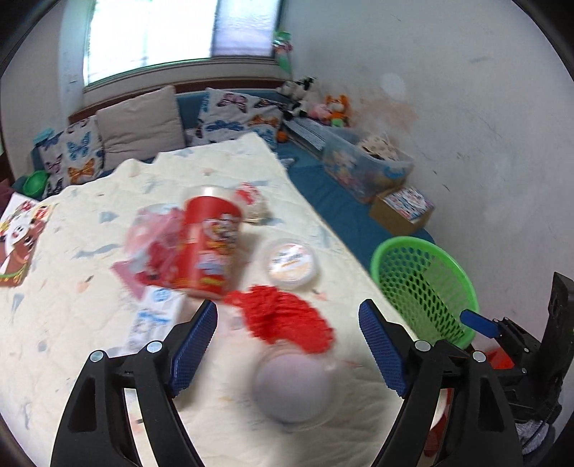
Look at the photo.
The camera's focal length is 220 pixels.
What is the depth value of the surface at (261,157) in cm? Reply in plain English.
Looking through the camera, the surface at (261,157) is about 49.8 cm away.
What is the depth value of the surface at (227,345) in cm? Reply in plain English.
Looking through the camera, the surface at (227,345) is about 21.0 cm away.
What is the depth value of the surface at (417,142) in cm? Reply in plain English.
Looking through the camera, the surface at (417,142) is about 86.0 cm away.
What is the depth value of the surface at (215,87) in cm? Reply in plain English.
Looking through the camera, the surface at (215,87) is about 141.8 cm away.
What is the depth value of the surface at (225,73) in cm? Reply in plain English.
Looking through the camera, the surface at (225,73) is about 163.1 cm away.
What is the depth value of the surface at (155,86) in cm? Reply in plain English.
Looking through the camera, the surface at (155,86) is about 139.9 cm away.
